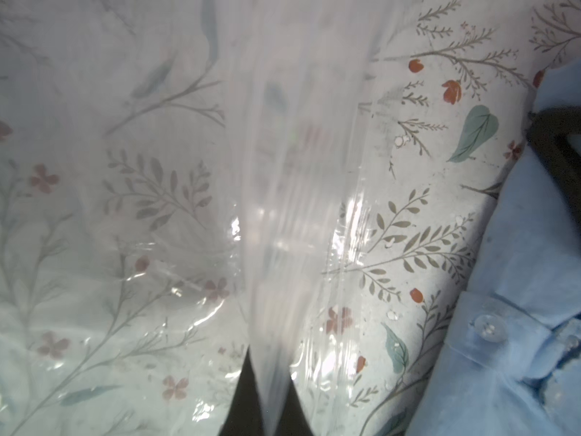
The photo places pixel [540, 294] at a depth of 12.9cm.
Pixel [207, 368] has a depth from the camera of 12.5cm.
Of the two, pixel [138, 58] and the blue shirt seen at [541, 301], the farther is the blue shirt seen at [541, 301].
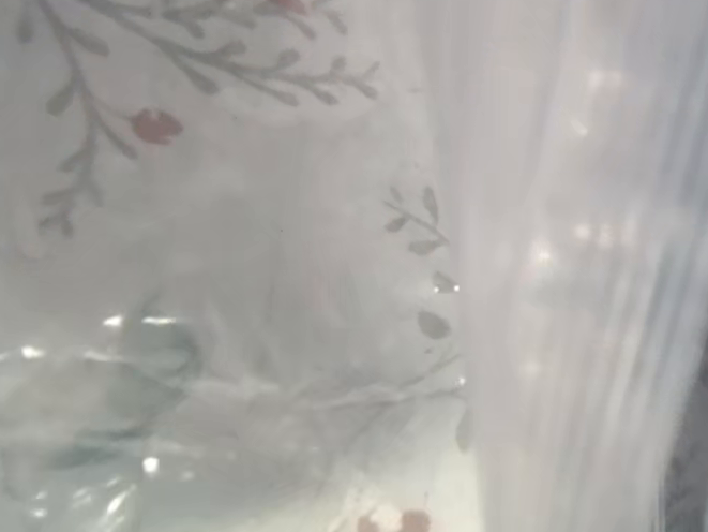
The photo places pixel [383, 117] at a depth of 11.9cm.
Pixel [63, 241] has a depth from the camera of 12.2cm.
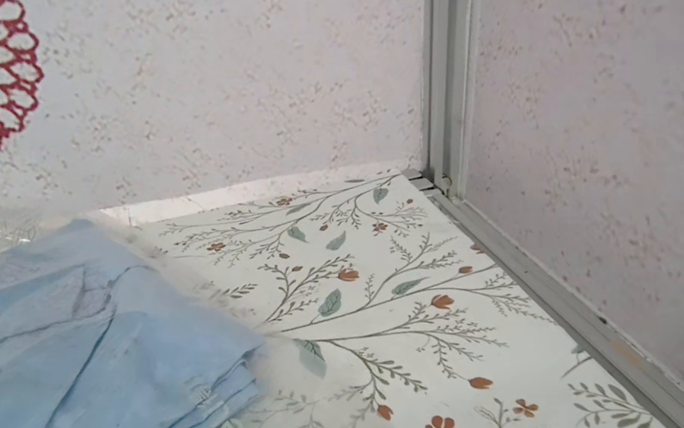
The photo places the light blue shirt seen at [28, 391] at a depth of 27.0cm.
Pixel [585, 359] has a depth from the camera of 29.2cm.
